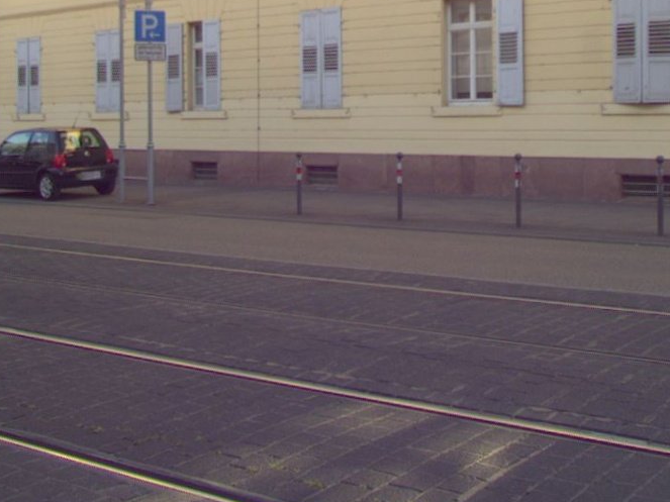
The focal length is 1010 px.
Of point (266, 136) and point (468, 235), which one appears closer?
point (468, 235)

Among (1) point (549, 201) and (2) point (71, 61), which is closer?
(1) point (549, 201)

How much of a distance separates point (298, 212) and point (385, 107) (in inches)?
166

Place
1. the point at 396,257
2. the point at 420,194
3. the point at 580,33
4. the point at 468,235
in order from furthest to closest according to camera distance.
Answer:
the point at 420,194
the point at 580,33
the point at 468,235
the point at 396,257

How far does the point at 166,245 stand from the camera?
42.8ft

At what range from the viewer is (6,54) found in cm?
2783

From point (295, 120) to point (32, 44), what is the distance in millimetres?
9790

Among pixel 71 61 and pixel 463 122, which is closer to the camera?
pixel 463 122

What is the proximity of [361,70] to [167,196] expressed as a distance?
15.9 feet

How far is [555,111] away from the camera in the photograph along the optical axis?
1745cm

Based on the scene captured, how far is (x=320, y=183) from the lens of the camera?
21186mm

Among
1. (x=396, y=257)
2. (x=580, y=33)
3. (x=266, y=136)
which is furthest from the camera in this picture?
(x=266, y=136)

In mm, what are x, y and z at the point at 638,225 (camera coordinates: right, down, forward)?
(4202, -357, 14079)

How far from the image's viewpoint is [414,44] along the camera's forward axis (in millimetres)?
19136

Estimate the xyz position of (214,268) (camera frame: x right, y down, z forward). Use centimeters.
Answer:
(-121, 15, 1021)

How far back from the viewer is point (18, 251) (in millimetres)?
11919

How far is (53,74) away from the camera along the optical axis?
1047 inches

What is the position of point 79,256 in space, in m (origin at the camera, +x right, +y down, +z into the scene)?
(-2.82, 0.04, 11.20)

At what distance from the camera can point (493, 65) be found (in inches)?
714

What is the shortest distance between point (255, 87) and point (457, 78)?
16.8 feet

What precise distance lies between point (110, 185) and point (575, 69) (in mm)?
9722

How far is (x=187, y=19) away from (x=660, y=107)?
453 inches

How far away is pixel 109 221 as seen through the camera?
16.8 meters
